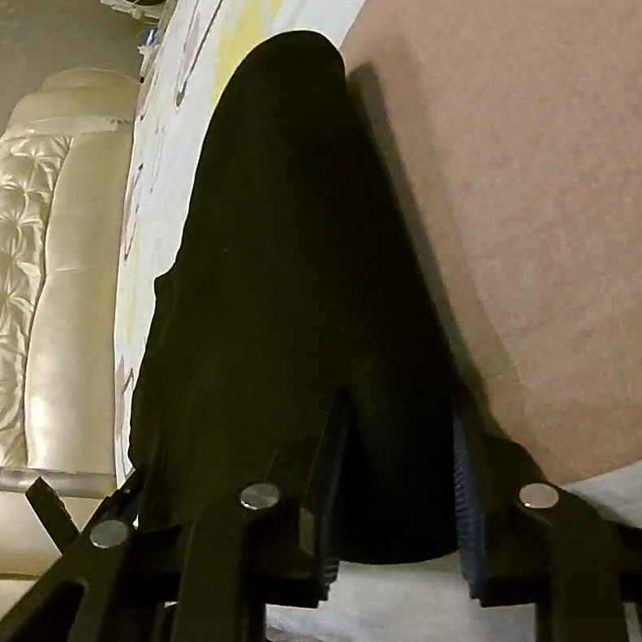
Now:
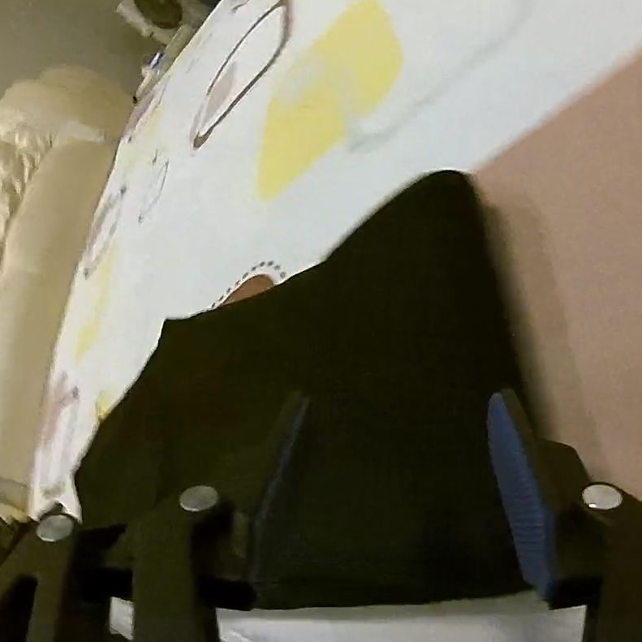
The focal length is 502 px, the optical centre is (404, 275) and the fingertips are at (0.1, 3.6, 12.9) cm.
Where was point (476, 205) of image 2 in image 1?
[347, 72]
